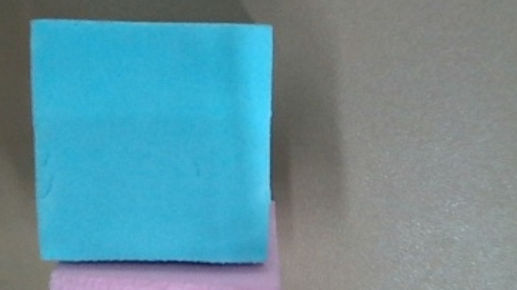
What is the depth value of the blue matte foam cube near 153,112? Answer in a sentence.
From the lens, the blue matte foam cube near 153,112 is about 134 mm away.
Find the true width of the blue matte foam cube near 153,112. Answer in a sentence.
For the blue matte foam cube near 153,112, the width is 58 mm.
